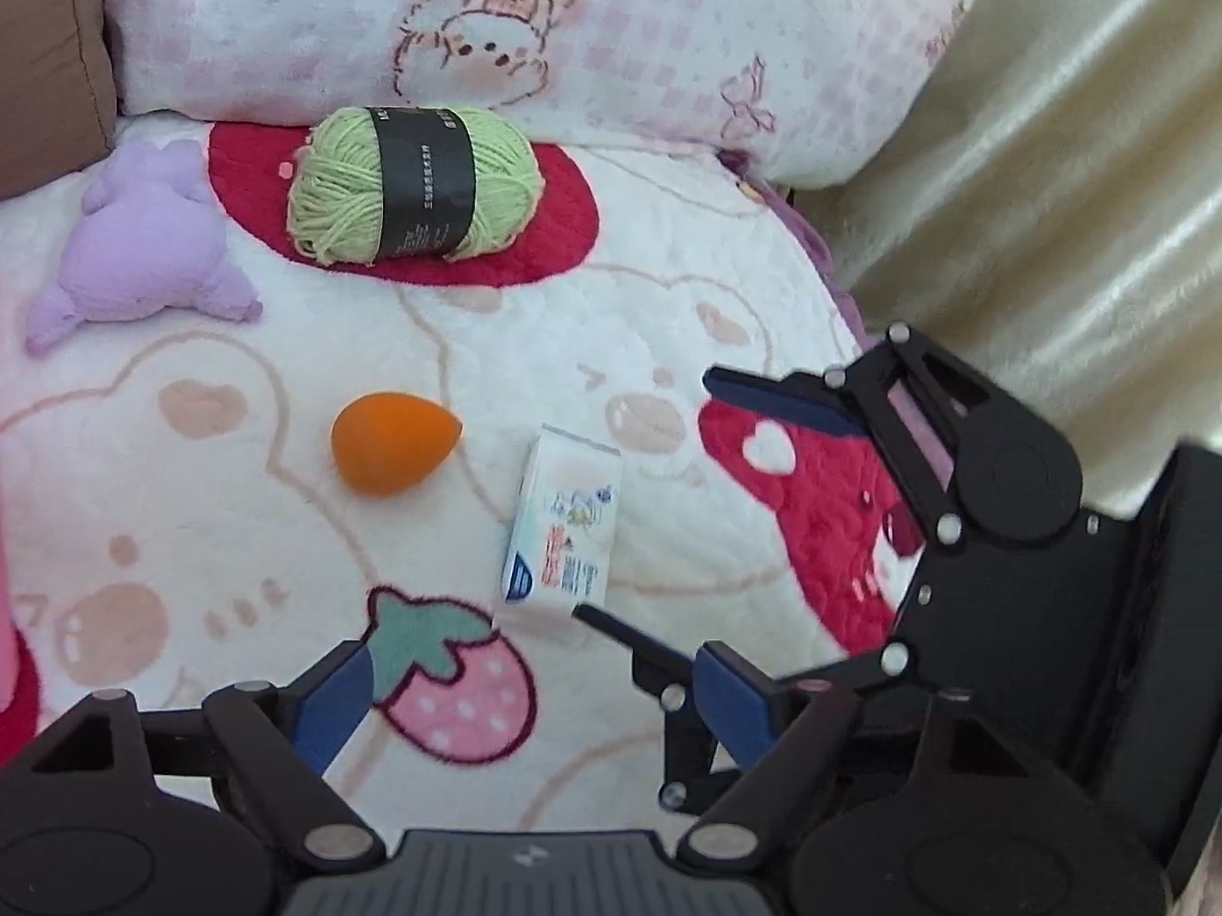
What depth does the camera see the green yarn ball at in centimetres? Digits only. 25.3
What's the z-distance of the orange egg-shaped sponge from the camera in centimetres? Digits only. 23.8
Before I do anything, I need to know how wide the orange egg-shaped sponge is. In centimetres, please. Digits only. 4.5
